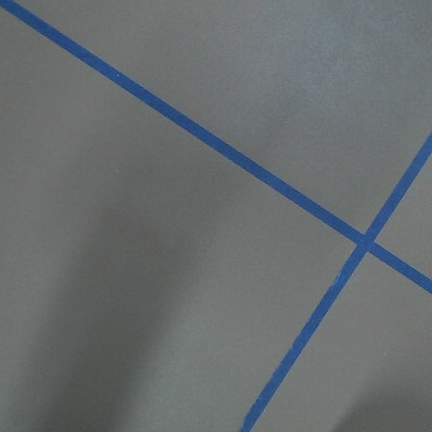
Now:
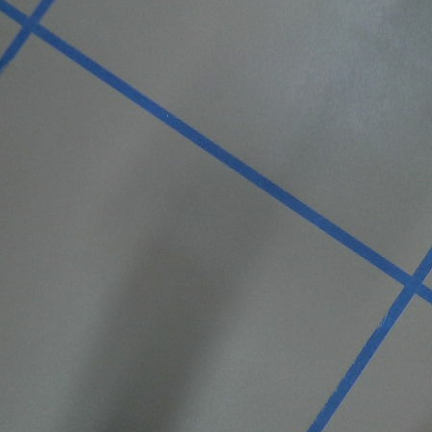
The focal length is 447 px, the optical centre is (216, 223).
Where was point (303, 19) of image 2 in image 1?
out of view
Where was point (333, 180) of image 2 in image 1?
[288, 141]
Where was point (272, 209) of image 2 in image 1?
[226, 171]
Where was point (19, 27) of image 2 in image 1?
out of view
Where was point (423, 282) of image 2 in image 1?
[375, 240]
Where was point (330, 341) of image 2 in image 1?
[285, 301]
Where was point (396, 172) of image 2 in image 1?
[349, 133]
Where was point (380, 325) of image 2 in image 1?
[333, 283]
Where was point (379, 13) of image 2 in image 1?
out of view
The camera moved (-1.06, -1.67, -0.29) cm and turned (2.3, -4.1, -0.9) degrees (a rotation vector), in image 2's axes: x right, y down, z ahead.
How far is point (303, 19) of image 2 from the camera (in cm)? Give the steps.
Same point in image 1: out of view, so can't triangulate
Depth: about 38.7 cm
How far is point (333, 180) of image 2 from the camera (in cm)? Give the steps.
Same point in image 1: (288, 141)
Lens distortion: small
Without the rotation = (288, 141) rotated by (-2.3, 4.1, 0.9) degrees = (322, 160)
Disparity in y = 160 - 180 = -20 px
Pixels from centre = 160 - 223 = -63 px
Depth = (focal length * move down - pixels from centre * move ahead) / disparity = (447 * (-1.67) - (-63) * (-0.29)) / (-20) = (-746.49 - 18.27) / (-20) = -764.76 / (-20) = 38.2 cm
